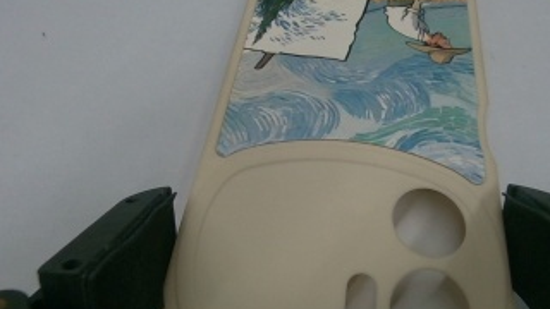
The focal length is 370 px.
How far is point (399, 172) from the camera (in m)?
0.089
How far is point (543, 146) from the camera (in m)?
0.118
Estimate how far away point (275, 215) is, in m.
0.086
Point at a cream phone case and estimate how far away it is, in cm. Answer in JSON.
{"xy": [337, 289], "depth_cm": 7.9}
